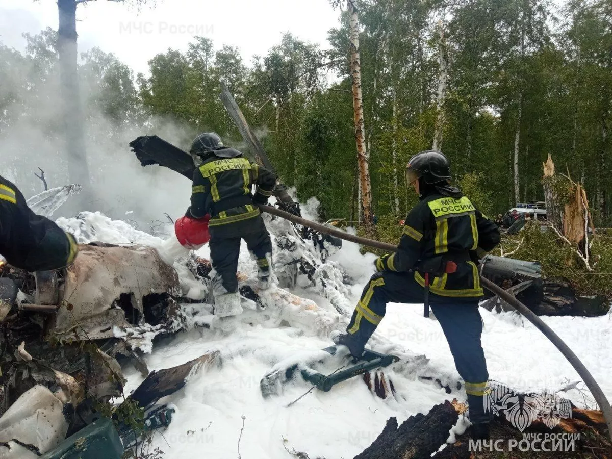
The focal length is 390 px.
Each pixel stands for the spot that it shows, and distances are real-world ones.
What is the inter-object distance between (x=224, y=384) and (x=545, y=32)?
21145 millimetres

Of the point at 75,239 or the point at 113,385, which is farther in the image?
the point at 113,385

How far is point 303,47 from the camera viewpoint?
44.4 feet

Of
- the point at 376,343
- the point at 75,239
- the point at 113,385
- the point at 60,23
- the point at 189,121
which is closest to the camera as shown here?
the point at 75,239

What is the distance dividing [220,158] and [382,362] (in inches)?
93.6

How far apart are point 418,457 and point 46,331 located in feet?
8.49

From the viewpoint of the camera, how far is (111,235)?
14.9 ft

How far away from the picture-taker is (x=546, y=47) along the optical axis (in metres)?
17.7

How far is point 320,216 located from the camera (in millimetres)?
13375

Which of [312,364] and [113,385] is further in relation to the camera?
[312,364]

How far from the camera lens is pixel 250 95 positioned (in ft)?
48.0

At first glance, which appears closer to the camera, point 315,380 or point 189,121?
point 315,380

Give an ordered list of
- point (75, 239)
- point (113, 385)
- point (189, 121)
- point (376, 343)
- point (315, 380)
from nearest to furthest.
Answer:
point (75, 239) < point (113, 385) < point (315, 380) < point (376, 343) < point (189, 121)

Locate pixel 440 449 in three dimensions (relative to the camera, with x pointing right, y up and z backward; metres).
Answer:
(0.84, -1.37, -2.40)

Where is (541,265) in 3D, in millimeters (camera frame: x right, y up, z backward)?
(3760, -574, -6152)

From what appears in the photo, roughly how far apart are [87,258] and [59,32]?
10643mm

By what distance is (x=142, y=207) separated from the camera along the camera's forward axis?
15.1 m

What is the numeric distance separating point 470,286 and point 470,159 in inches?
702

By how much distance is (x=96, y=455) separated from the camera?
1862mm

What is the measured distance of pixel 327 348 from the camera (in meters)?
3.10

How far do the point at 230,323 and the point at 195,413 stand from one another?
1.38 metres

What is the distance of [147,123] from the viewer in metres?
19.7

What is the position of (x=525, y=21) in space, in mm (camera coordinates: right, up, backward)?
(9688, 9192, -17031)
